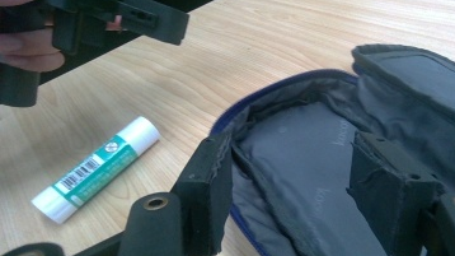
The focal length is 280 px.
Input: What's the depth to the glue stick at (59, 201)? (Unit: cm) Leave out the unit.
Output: 19.0
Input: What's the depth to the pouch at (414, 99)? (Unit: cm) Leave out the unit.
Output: 19.2
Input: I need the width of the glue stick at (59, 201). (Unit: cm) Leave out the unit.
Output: 2.3
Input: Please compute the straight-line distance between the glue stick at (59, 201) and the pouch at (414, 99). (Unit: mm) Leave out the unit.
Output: 257
